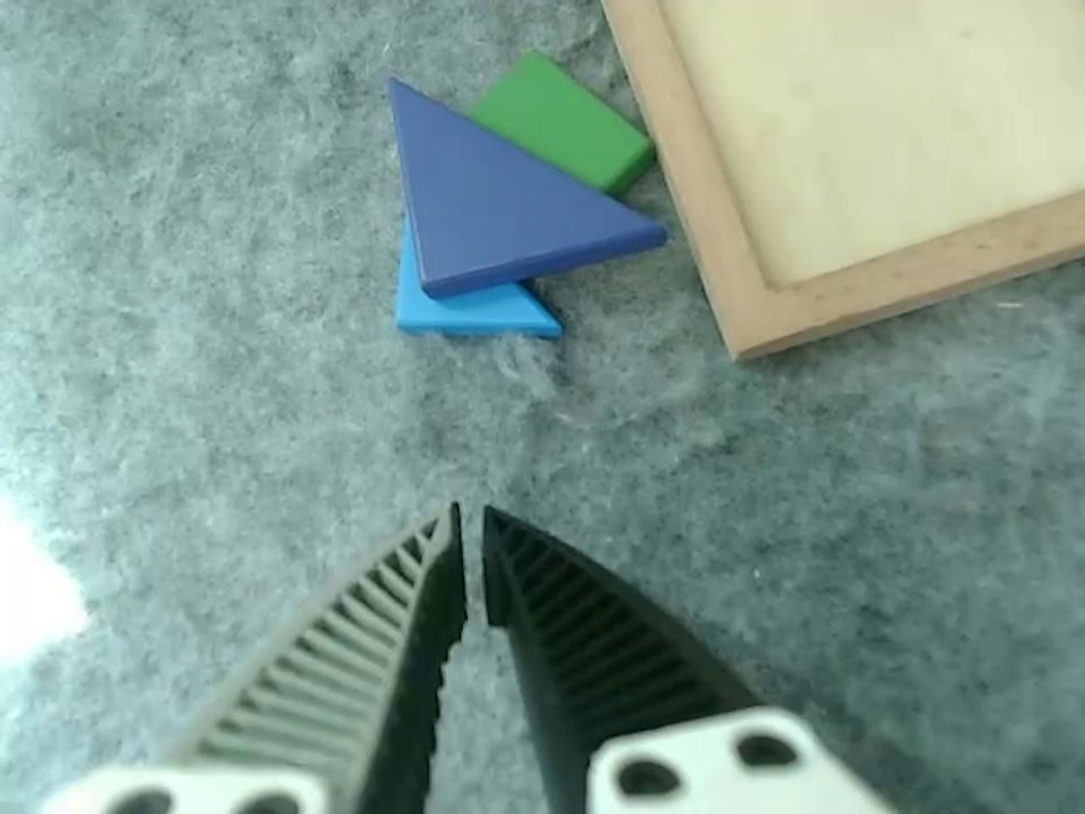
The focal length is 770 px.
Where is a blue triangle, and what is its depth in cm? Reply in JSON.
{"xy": [499, 216], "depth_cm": 14.2}
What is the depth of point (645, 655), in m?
0.09
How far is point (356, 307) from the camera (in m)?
0.17
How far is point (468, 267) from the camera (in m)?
0.14
